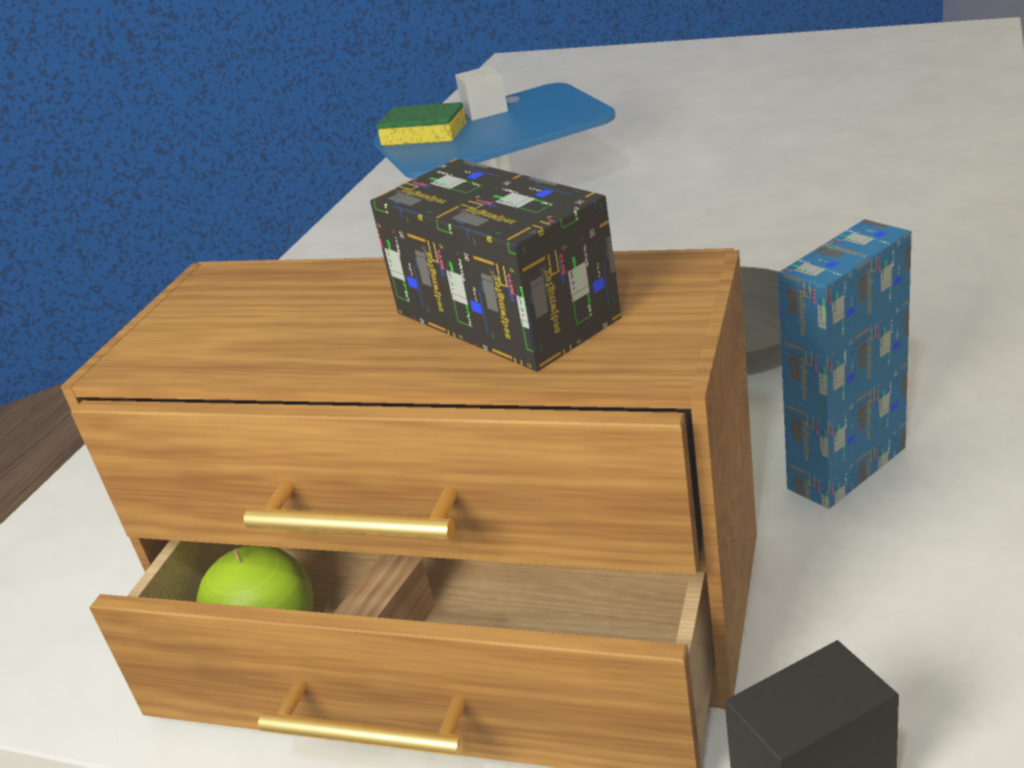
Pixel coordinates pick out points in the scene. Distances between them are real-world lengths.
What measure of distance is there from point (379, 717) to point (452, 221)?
29.2 centimetres

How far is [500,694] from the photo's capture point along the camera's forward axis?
0.606 m

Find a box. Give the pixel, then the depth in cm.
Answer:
(845, 359), 73.6 cm

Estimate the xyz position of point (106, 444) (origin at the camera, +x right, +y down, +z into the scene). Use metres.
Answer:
(-0.240, 0.036, 0.656)

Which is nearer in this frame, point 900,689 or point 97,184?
point 900,689

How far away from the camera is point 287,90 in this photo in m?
3.145

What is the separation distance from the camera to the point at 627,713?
58.6 centimetres

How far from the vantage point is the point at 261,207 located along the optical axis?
3248 mm

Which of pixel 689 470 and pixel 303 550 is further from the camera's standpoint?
pixel 303 550

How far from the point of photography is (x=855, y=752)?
1.816 feet

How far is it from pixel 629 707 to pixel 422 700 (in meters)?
0.122

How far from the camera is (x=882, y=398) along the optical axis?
0.785m

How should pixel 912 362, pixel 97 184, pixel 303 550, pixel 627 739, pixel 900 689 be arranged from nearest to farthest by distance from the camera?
pixel 627 739 < pixel 900 689 < pixel 303 550 < pixel 912 362 < pixel 97 184

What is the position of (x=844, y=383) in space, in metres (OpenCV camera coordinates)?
(0.224, 0.000, 0.745)

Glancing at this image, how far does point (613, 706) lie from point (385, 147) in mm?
819

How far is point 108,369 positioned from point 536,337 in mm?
272

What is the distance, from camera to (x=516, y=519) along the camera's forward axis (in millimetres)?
600

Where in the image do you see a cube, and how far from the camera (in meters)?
(481,92), 1.266 meters

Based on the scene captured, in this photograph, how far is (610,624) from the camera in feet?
2.345
